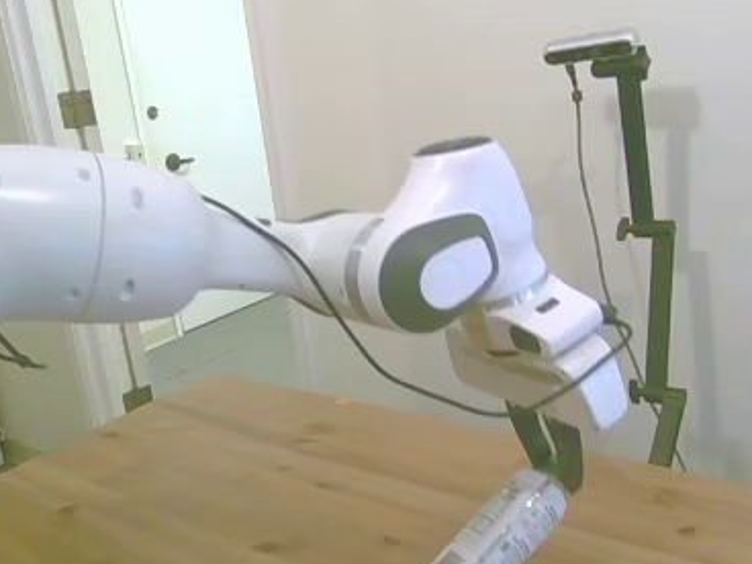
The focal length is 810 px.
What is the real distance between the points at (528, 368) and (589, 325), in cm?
7.8
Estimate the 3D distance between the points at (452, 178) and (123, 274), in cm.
28.3
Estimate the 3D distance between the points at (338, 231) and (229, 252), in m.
0.105
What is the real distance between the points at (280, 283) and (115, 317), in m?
0.198
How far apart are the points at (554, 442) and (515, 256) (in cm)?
18.8
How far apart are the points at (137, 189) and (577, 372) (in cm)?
37.2
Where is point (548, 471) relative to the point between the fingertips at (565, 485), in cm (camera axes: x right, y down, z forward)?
-1.5, -1.3, 0.4
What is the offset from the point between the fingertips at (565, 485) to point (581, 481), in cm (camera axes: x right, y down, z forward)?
1.0, -0.9, -1.9
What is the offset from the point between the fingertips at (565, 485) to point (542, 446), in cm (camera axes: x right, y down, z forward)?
-2.3, -3.8, -0.3
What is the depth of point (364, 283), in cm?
63.0
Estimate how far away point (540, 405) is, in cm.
71.3
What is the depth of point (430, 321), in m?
0.616
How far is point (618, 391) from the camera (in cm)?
65.7
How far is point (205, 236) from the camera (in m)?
0.517
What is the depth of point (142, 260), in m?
0.486
